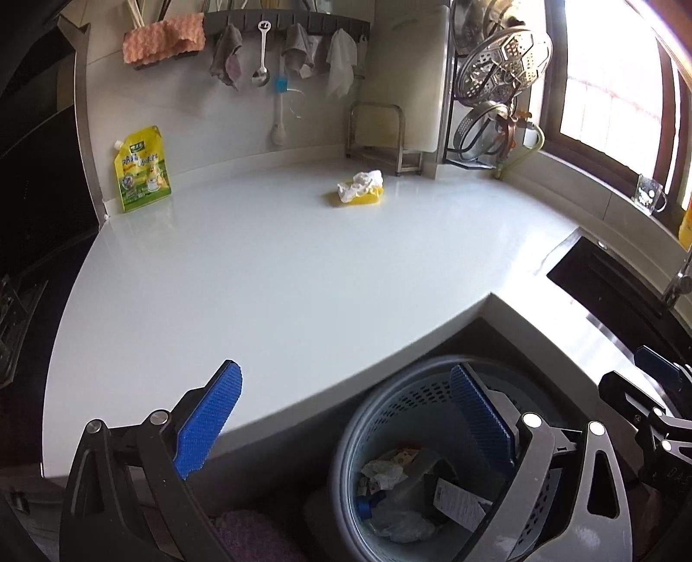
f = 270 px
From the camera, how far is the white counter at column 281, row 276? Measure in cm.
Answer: 26.4 cm.
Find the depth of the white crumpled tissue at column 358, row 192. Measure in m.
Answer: 0.398 m.
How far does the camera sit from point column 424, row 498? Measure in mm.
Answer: 317 mm.
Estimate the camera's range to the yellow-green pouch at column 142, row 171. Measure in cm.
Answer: 41.2 cm.
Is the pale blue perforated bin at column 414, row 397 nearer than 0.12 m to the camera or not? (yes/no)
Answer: No.
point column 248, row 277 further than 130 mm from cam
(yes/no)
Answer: Yes.
